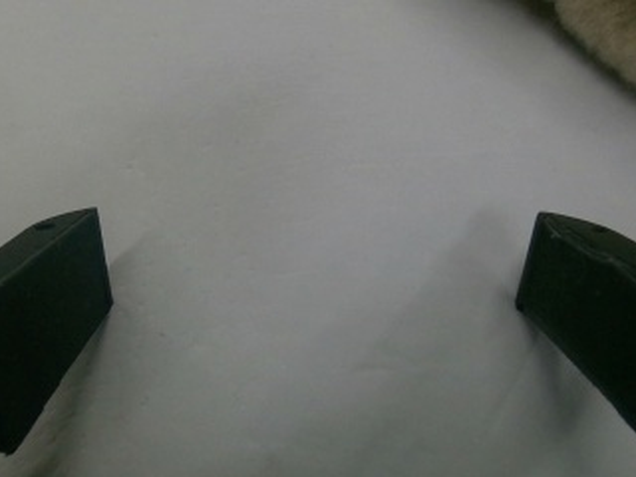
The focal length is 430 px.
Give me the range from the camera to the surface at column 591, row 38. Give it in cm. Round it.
about 13 centimeters
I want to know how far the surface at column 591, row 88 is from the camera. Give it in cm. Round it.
about 13 centimeters
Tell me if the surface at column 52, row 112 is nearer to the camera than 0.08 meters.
no
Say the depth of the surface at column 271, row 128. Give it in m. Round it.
about 0.12 meters
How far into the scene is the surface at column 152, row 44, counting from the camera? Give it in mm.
about 124 millimeters
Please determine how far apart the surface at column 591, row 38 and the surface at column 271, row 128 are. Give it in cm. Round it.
about 10 centimeters
